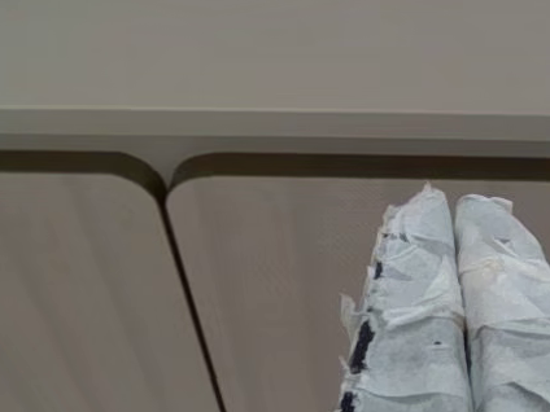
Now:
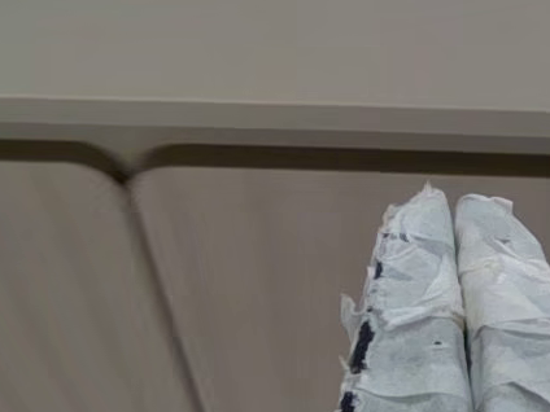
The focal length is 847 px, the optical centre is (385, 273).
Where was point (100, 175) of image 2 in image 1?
[136, 186]
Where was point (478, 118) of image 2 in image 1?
[515, 122]
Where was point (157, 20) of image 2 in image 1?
[184, 26]
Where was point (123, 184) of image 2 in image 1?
[161, 195]
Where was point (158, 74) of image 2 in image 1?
[189, 82]
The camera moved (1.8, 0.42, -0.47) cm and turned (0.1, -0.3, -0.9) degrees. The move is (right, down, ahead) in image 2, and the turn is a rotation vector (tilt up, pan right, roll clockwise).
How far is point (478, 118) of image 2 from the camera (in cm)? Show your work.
Match in image 1: (515, 122)
Lens distortion: small
Without the rotation = (515, 122) rotated by (-0.1, 0.3, 0.9) degrees = (522, 125)
Shift in x = 522 - 478 = 44 px
Pixels from centre = 522 - 385 = 137 px
Depth = (focal length * move right - pixels from centre * move ahead) / shift = (847 * 1.8 - 137 * (-0.47)) / 44 = (1524.6 - (-64.39)) / 44 = 1588.99 / 44 = 36.1 cm
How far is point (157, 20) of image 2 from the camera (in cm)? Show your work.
Match in image 1: (184, 26)
Lens distortion: small
Without the rotation = (184, 26) rotated by (-0.1, 0.3, 0.9) degrees = (193, 25)
Shift in x = 193 - 157 = 36 px
Pixels from centre = 193 - 385 = -192 px
Depth = (focal length * move right - pixels from centre * move ahead) / shift = (847 * 1.8 - (-192) * (-0.47)) / 36 = (1524.6 - 90.24) / 36 = 1434.36 / 36 = 39.8 cm
